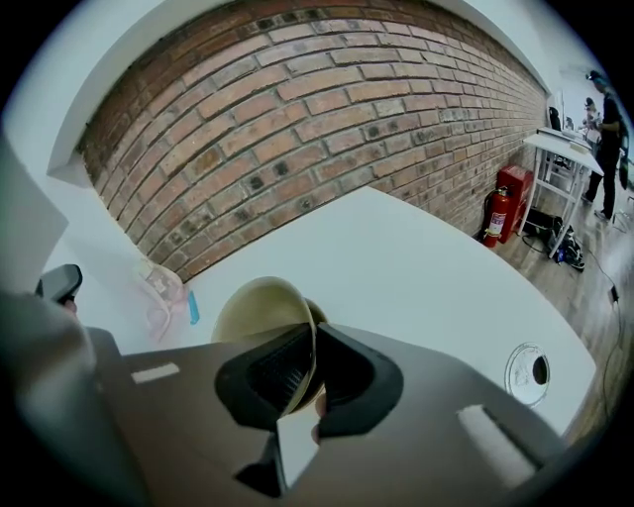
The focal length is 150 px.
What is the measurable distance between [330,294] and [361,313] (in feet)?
0.181

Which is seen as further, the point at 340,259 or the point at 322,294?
the point at 340,259

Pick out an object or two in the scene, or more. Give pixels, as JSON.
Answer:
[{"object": "bowl", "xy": [260, 305]}]

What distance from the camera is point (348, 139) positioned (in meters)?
0.358

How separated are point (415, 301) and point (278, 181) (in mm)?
406

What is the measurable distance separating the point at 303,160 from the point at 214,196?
0.873ft

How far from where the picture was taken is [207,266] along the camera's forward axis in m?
0.465

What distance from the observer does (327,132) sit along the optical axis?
0.338 metres

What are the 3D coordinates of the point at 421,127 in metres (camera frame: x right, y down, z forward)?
(0.363, -0.426, 0.362)

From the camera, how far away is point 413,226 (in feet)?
0.815

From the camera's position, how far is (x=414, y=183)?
1.569 feet

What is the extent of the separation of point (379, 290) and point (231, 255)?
0.451 meters

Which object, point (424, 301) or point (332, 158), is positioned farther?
point (332, 158)

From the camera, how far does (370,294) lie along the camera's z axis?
19.2 cm

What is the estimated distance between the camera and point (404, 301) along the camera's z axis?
16.7cm

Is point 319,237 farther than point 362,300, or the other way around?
point 319,237

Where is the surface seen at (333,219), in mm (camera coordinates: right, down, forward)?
(44, -80, 373)

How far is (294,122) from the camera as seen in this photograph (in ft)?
1.011
